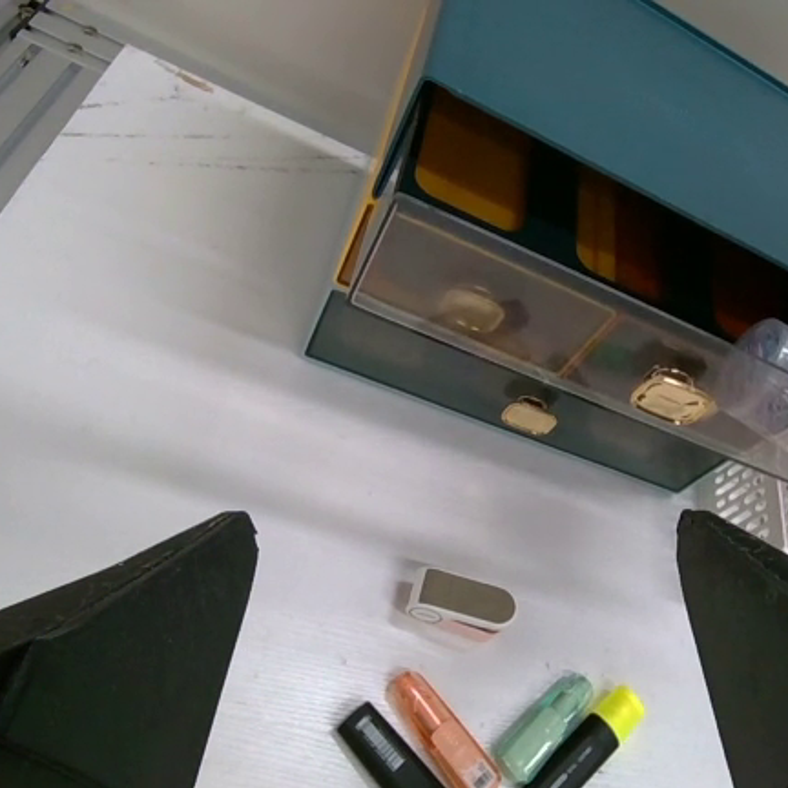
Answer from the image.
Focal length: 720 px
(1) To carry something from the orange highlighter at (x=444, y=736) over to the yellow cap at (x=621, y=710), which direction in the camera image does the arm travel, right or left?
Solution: right
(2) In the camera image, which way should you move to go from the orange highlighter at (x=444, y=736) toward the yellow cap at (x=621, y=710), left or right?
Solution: right
